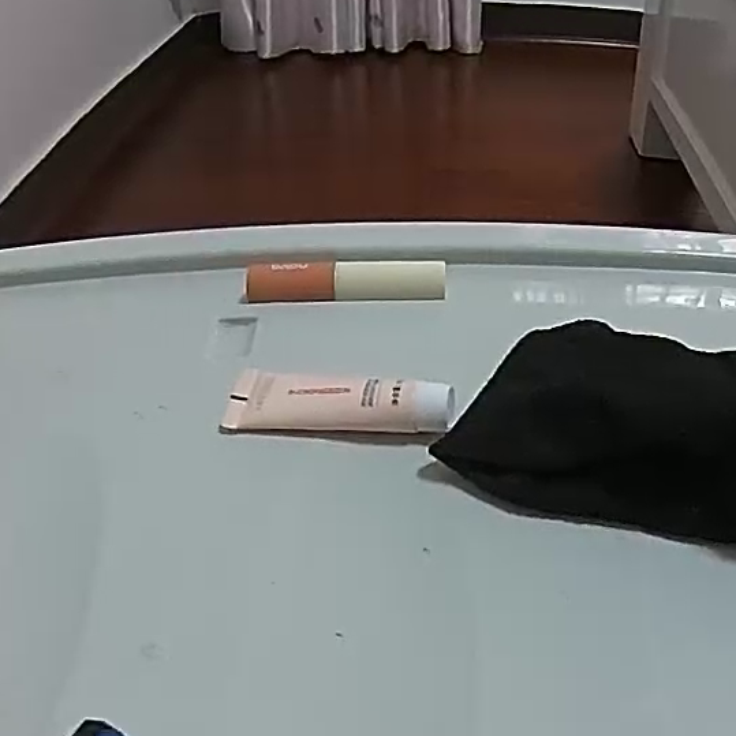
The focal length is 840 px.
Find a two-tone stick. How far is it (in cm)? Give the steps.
Position in the image: (343, 281)
Endpoints: (244, 283), (445, 280)
Size in the image = sqrt((445 - 244)**2 + (283 - 280)**2) = 201 px
True size ~ 8.4 cm
Depth = focal length * true size / size in the image = 840 * 8.4 / 201 = 35.1 cm
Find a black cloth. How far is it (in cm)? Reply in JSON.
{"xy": [652, 439], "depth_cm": 24.1}
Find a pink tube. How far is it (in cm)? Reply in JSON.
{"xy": [336, 404], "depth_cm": 29.0}
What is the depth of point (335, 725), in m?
0.21
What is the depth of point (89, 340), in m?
0.32
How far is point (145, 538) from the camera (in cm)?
25.2
